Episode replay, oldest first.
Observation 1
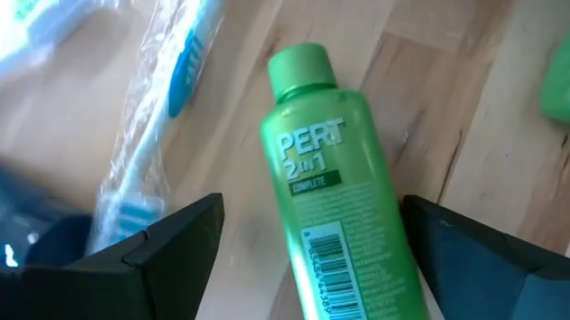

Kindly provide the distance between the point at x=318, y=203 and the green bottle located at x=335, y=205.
Somewhere around 0.2 inches.
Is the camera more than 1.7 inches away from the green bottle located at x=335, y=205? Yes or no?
Yes
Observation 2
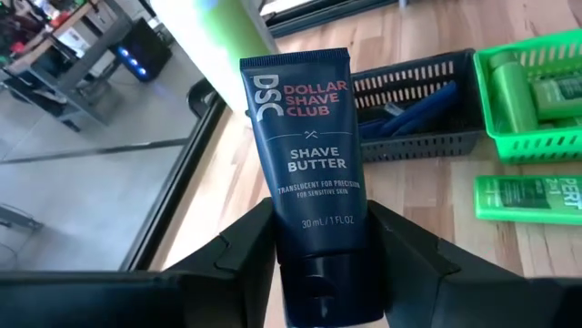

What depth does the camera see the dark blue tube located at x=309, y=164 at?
That's 3.6 inches.
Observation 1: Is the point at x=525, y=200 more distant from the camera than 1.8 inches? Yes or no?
Yes
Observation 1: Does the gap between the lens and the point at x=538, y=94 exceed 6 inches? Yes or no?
No
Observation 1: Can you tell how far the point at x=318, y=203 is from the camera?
About 3.4 inches.
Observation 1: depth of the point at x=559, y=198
Its depth is about 3.7 inches.
